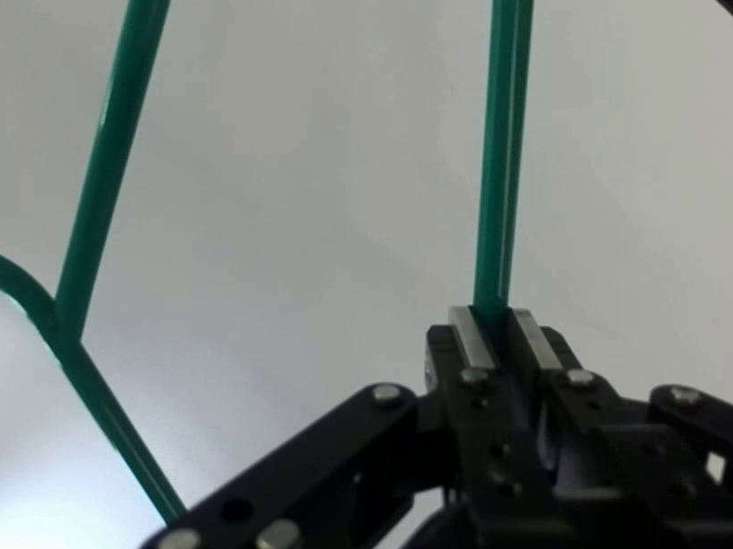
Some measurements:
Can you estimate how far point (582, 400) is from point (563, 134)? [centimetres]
Looks like 14.7 centimetres.
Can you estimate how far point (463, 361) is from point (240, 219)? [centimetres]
Looks like 20.3 centimetres.
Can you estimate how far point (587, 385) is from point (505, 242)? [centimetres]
Looks like 5.0 centimetres.
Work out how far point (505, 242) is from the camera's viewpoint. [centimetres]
About 16.6 centimetres.
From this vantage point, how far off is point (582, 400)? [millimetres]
Roughly 123 millimetres.
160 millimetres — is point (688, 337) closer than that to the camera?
no
